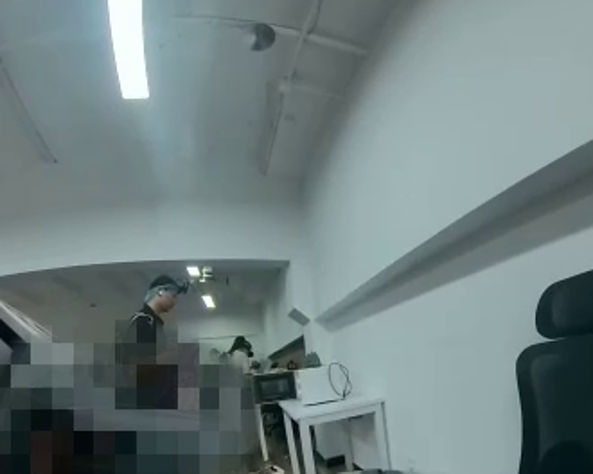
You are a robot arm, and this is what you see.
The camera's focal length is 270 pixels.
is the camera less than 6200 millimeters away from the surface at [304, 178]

Yes.

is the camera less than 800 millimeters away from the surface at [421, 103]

No.

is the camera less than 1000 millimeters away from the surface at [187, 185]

No.

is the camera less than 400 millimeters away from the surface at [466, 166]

No.

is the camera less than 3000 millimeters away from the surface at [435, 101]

Yes.

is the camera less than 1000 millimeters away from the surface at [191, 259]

No.

